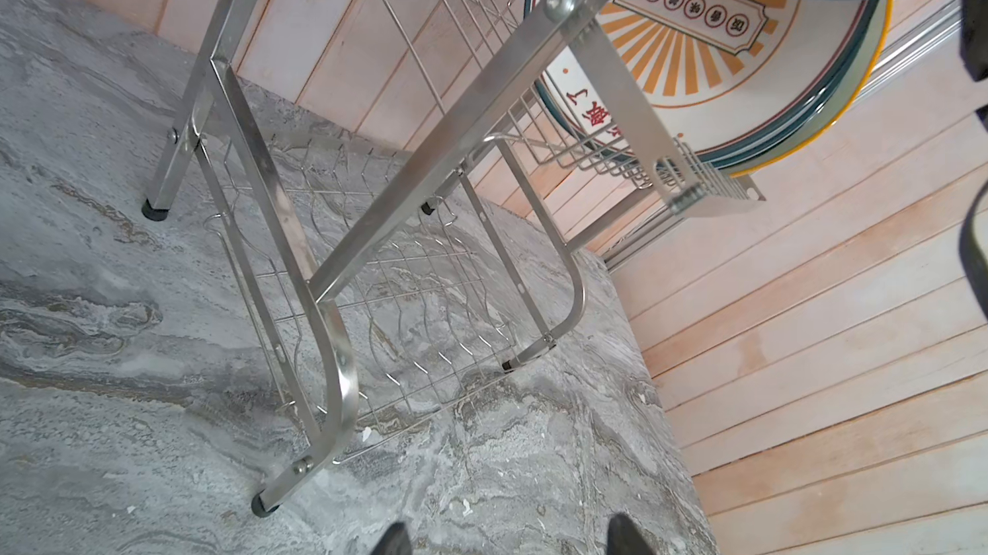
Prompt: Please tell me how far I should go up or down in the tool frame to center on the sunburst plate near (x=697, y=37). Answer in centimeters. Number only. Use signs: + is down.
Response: -9.2

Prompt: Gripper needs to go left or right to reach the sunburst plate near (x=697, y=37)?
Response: right

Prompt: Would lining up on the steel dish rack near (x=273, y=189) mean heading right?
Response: No

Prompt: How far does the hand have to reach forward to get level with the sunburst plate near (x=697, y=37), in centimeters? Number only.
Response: 23.5

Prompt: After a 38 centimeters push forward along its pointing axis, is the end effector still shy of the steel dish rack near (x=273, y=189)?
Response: No

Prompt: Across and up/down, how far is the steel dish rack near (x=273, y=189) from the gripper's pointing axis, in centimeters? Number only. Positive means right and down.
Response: (-13.0, -2.1)

